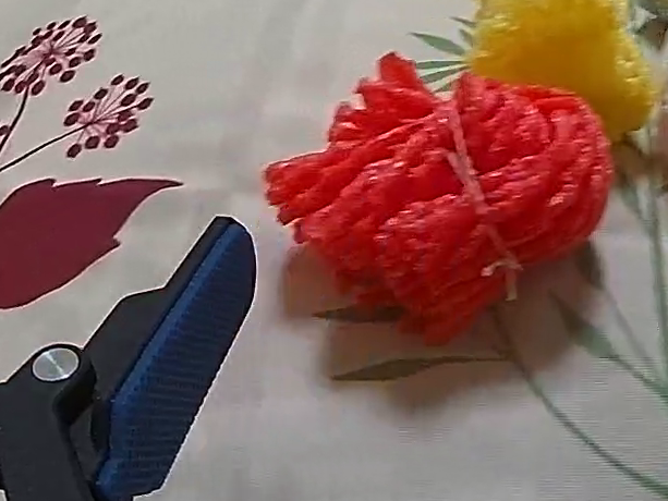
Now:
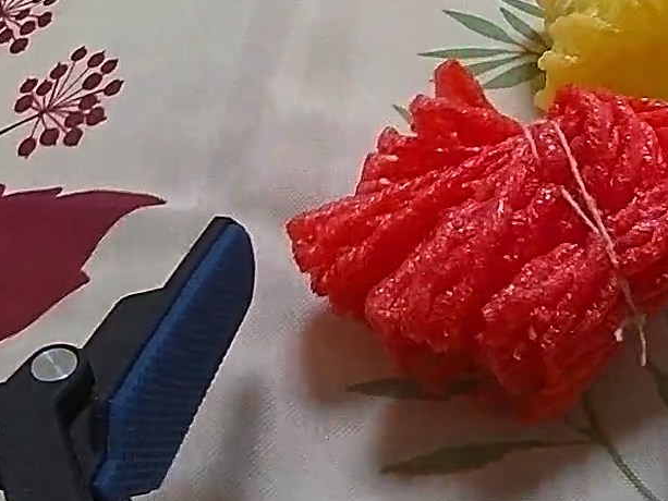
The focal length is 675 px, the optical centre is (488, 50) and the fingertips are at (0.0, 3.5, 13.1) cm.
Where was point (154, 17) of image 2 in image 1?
[178, 51]
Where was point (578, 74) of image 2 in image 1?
[486, 66]
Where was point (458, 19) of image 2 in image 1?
[423, 39]
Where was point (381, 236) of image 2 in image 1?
[325, 182]
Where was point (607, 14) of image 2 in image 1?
[508, 17]
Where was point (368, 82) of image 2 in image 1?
[342, 89]
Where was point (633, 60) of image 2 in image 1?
[534, 53]
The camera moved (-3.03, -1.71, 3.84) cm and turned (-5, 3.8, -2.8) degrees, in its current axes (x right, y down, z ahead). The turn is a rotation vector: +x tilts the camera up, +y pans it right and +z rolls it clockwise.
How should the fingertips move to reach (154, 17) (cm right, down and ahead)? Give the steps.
Same point in image 1: (178, 51)
Lens distortion: large, but it has little effect on this depth
Without the rotation = (178, 51) rotated by (5, -3.8, 2.8) degrees = (122, -26)
Disparity in y = -26 - 17 = -43 px
Pixels from centre = -26 - 50 = -76 px
Depth = (focal length · move down - pixels from centre · move ahead) / disparity = (675 · (-1.71) - (-76) · 3.84) / (-43) = (-1154.25 - (-291.84)) / (-43) = -862.41 / (-43) = 20.1 cm
Right of the camera ≈ -11.0 cm
Down from the camera ≈ -1.1 cm
Offset = (right, down, depth) - fingertips = (-11.0, -1.1, 20.1) - (0.0, 3.5, 13.1) = (-11.0, -4.6, 7.0) cm
Between the fingers? no
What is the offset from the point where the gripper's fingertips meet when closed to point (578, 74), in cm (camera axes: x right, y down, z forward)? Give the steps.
Same point in image 1: (486, 66)
Lens distortion: small
Without the rotation = (486, 66) rotated by (5, -3.8, 2.8) degrees = (442, 6)
Disparity in x = 442 - 578 = -136 px
Pixels from centre = 442 - 488 = -46 px
Depth = (focal length · move right - pixels from centre · move ahead) / disparity = (675 · (-3.03) - (-46) · 3.84) / (-136) = (-2045.25 - (-176.64)) / (-136) = -1868.61 / (-136) = 13.7 cm
Right of the camera = (x - centre x) · depth / focal length = (578 - 488) · 13.7 / 675 = 1.8 cm
Down from the camera = (y - centre y) · depth / focal length = (74 - 50) · 13.7 / 675 = 0.5 cm
Offset = (right, down, depth) - fingertips = (1.8, 0.5, 13.7) - (0.0, 3.5, 13.1) = (1.8, -3.0, 0.6) cm
Between the fingers? no
